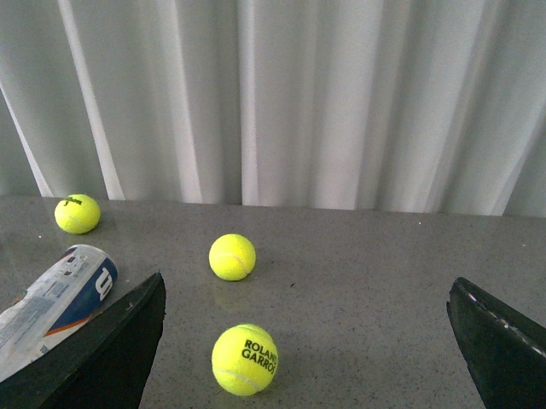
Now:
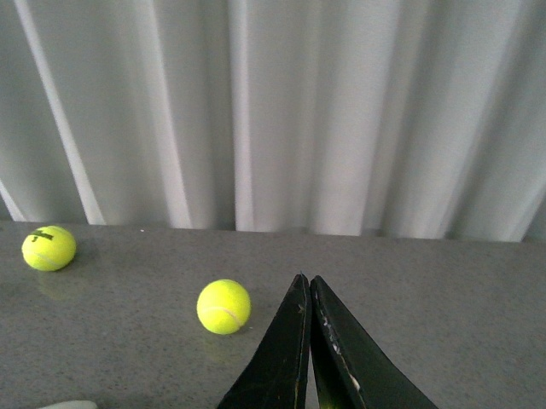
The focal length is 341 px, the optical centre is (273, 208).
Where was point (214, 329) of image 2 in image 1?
[224, 275]
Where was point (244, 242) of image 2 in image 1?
[250, 213]
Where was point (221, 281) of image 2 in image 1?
[231, 234]
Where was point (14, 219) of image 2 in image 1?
[43, 195]
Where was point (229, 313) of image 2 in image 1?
[237, 259]
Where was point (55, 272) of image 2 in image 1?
[81, 235]
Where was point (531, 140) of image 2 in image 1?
[506, 119]
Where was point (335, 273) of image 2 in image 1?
[331, 238]
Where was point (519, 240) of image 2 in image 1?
[499, 214]
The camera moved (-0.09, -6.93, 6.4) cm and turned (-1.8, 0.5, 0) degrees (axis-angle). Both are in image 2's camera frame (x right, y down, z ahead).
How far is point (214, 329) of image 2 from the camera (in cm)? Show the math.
Match in image 1: (224, 275)
Lens distortion: small
Corrected for the turn = (224, 275) rotated by (1.8, -0.5, 0) degrees = (221, 264)
Parallax in y = 264 - 329 = -65 px
Pixels from centre = 264 - 208 = 56 px
Depth = (focal length * move down - pixels from centre * move ahead) / parallax = (341 * (-6.93) - 56 * 6.4) / (-65) = (-2363.13 - 358.4) / (-65) = -2721.53 / (-65) = 41.9 cm
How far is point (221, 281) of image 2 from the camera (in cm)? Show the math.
Match in image 1: (231, 234)
Lens distortion: small
Corrected for the turn = (231, 234) rotated by (1.8, -0.5, 0) degrees = (228, 223)
Parallax in y = 223 - 281 = -58 px
Pixels from centre = 223 - 208 = 15 px
Depth = (focal length * move down - pixels from centre * move ahead) / parallax = (341 * (-6.93) - 15 * 6.4) / (-58) = (-2363.13 - 96) / (-58) = -2459.13 / (-58) = 42.4 cm
